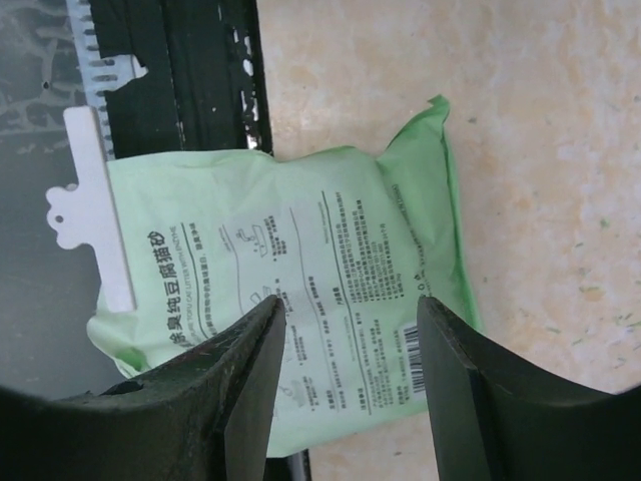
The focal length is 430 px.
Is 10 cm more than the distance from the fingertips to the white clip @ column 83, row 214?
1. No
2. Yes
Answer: 1
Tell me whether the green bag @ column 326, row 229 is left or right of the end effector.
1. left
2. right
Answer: 1
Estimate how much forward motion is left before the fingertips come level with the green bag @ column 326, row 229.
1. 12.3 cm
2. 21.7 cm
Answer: 1
